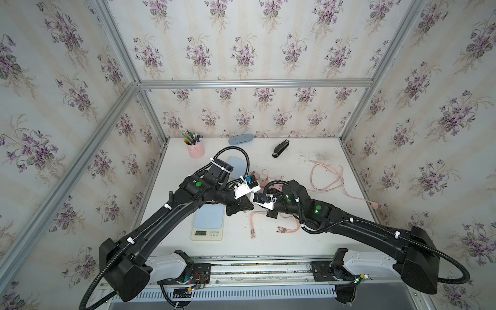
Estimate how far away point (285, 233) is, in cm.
84.9
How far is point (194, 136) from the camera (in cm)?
106.3
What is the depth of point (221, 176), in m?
0.58
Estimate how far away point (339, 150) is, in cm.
117.3
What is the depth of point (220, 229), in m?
0.83
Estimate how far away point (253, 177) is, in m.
0.60
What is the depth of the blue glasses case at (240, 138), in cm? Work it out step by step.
Physical size ≈ 15.7 cm
Endpoints: (229, 142), (252, 135)
Size in pixels = √((252 − 229)² + (142 − 135)²) = 24 px
Focal length ≈ 190 px
Depth = focal length × physical size ÷ size in pixels = 190 × 15.7 ÷ 24 = 124.3 cm
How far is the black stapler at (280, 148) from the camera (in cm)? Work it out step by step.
Physical size ≈ 14.9 cm
Endpoints: (271, 155), (289, 140)
Size in pixels = √((289 − 271)² + (155 − 140)²) = 23 px
Depth = focal length × physical size ÷ size in pixels = 190 × 14.9 ÷ 23 = 123.1 cm
